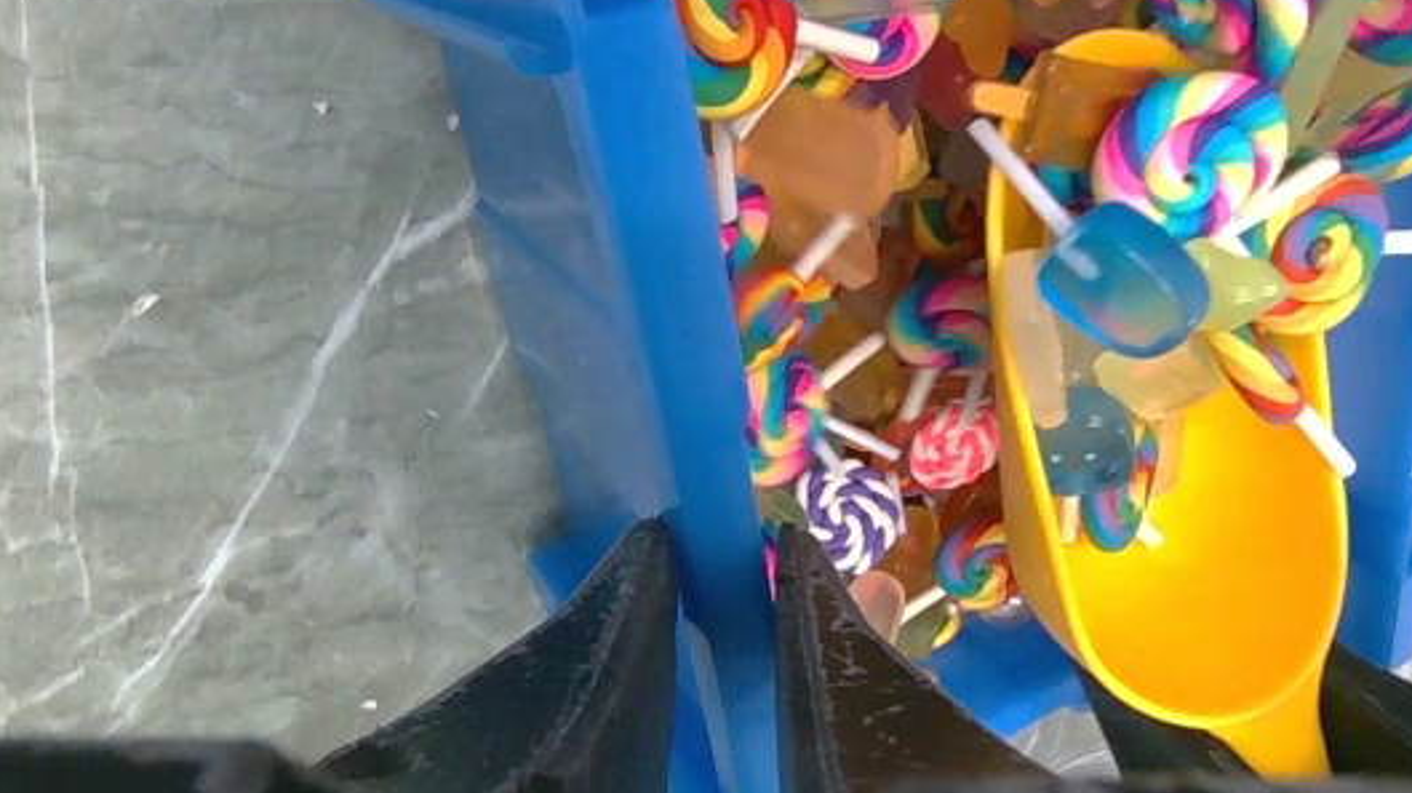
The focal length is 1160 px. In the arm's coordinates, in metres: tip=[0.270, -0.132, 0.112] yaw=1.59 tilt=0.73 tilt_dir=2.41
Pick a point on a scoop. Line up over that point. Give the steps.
Scoop: pixel (1183, 543)
Going straight down, the gripper lands at: (486, 339)
Gap right in the image ≈ 0.101 m
Gap up in the image ≈ -0.030 m
Image right, in the arm's axes = (cos(yaw), sin(yaw)) = (cos(1.59), sin(1.59)) = (-0.019, 1.000)
Image up, in the arm's axes = (-sin(yaw), cos(yaw)) = (-1.000, -0.019)
Move = gap right × image right + gap up × image up = 0.101 × (-0.019, 1.000) + (-0.030) × (-1.000, -0.019) = (0.028, 0.102) m
Goal = tip + move = (0.270, -0.132) + (0.028, 0.102) = (0.298, -0.030) m
Distance to move = √(0.028² + 0.102²) = 0.106 m
Lined up already (within 0.02 m)? 0.106 ≥ 0.02, so no
